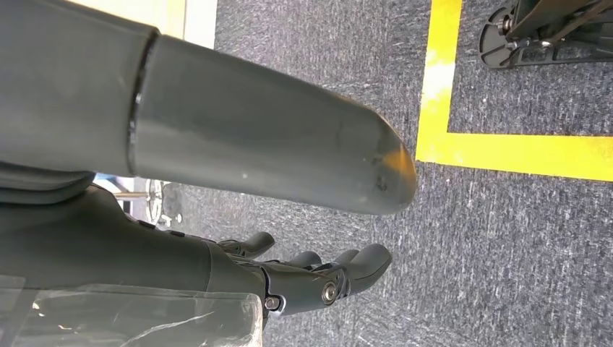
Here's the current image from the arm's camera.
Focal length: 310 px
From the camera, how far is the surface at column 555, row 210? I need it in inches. Estimated at 17.1 in.
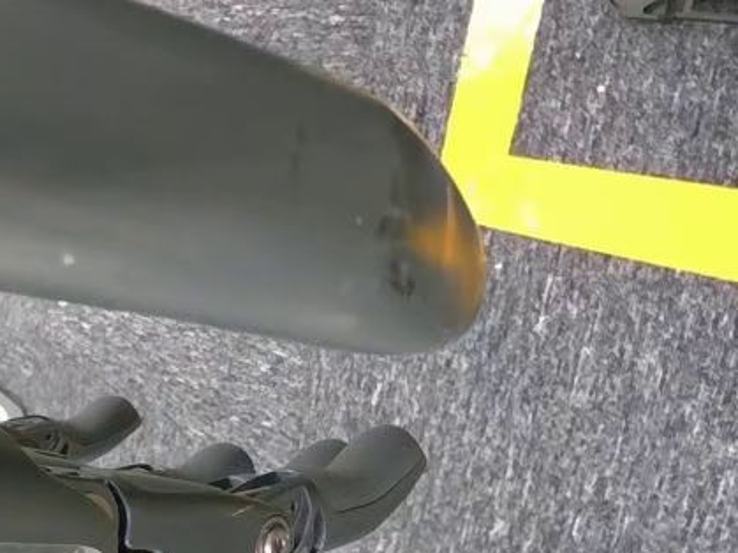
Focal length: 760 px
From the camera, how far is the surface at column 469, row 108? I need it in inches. Estimated at 24.4 in.
